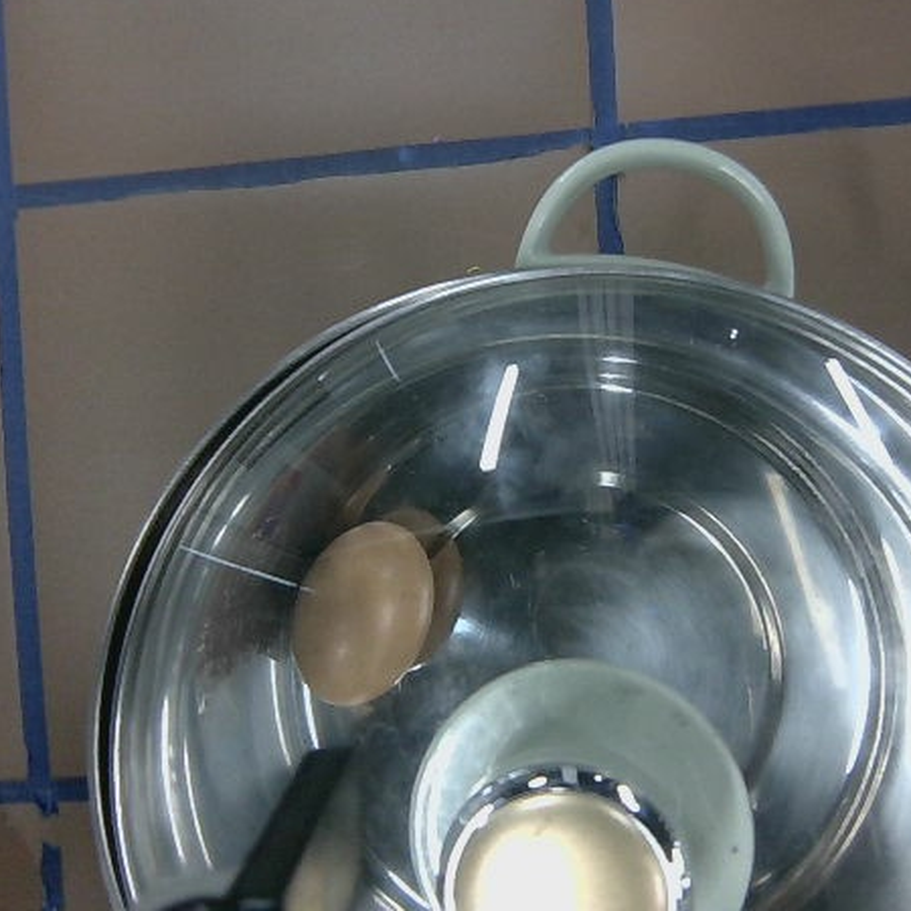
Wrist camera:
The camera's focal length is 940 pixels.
Relative to my fingers, the egg located at 365,606 is on my left.
The forward offset of the egg located at 365,606 from the gripper's fingertips along the gripper's pointing direction is 128 millimetres.
